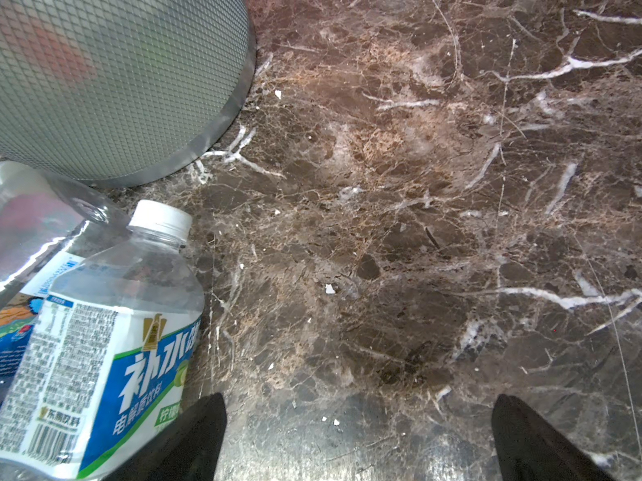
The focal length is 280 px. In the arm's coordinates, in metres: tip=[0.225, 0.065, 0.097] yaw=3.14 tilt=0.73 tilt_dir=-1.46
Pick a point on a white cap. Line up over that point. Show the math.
White cap: pixel (159, 217)
Spot straight below the gripper: (367, 373)
Offset right in the picture ≈ -0.121 m
Offset up in the picture ≈ 0.088 m
Picture right, in the arm's axes = (cos(yaw), sin(yaw)) = (cos(3.14), sin(3.14)) = (-1.000, 0.002)
Picture up, in the arm's axes = (-sin(yaw), cos(yaw)) = (-0.002, -1.000)
Move = offset right * picture right + offset up * picture up = -0.121 * (-1.000, 0.002) + 0.088 * (-0.002, -1.000) = (0.121, -0.088) m
Goal = tip + move = (0.225, 0.065) + (0.121, -0.088) = (0.346, -0.023) m
Length of the move = sqrt(0.121^2 + (-0.088)^2) = 0.150 m
Already lined up (within 0.02 m)? 0.150 >= 0.02, so no
